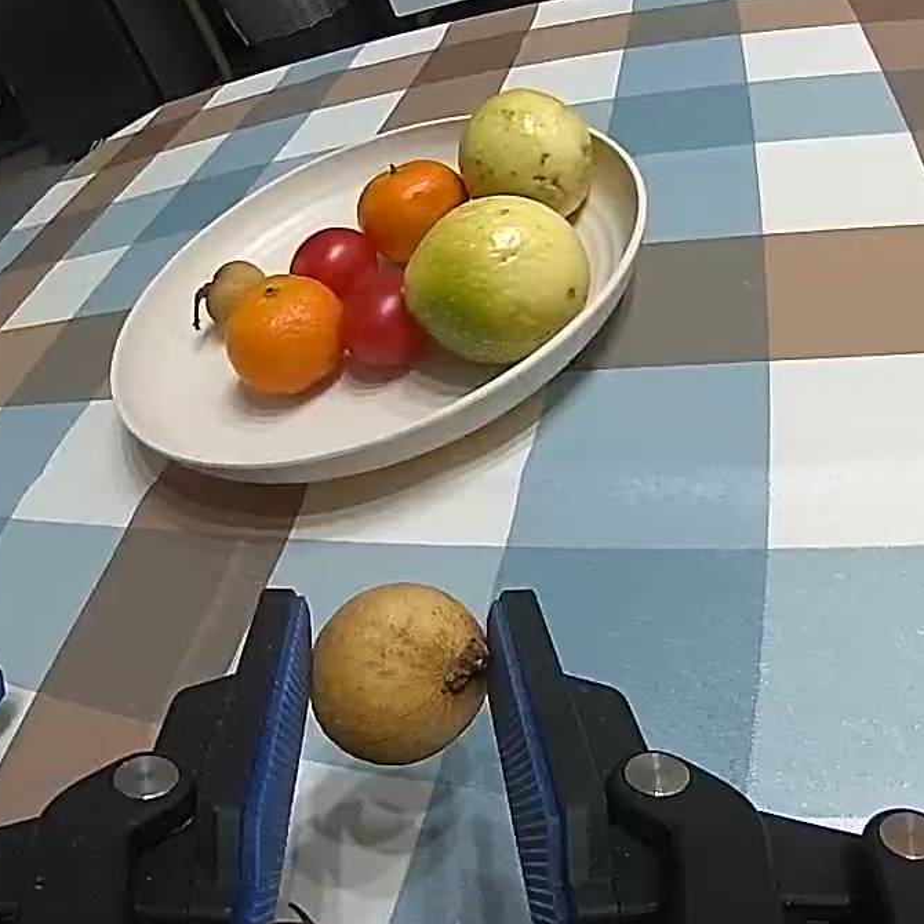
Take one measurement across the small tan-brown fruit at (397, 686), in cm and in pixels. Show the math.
True size ≈ 2.8 cm
Opposite edges: (392, 764), (404, 583)
Size in pixels = sqrt((404 - 392)^2 + (764 - 583)^2) = 181 px
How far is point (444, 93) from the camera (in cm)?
45.3
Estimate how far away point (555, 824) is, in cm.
7.4
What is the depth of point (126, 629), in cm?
23.8
